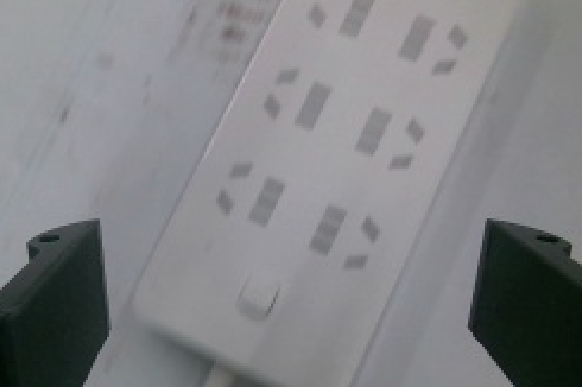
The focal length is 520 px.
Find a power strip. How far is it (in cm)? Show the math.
Location: (336, 141)
Endpoints: (234, 99), (430, 196)
Span in the image = sqrt((430 - 234)^2 + (196 - 99)^2) = 219 px
Actual span: about 8.4 cm
Distance = focal length * actual span / span in the image = 520 * 8.4 / 219 = 19.9 cm
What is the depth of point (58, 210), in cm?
23.2
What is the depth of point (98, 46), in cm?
24.2
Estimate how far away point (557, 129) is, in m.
0.22
